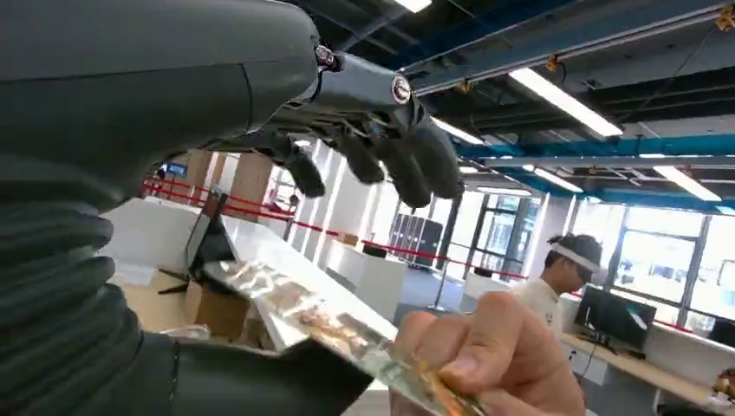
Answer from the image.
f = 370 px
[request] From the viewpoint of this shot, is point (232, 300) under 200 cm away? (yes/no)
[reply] Yes.
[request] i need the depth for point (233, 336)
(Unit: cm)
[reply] Around 96.5 cm.
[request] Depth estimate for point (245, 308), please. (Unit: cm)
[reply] Around 97.4 cm.
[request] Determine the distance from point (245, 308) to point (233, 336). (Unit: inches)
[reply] Around 3.0 in.
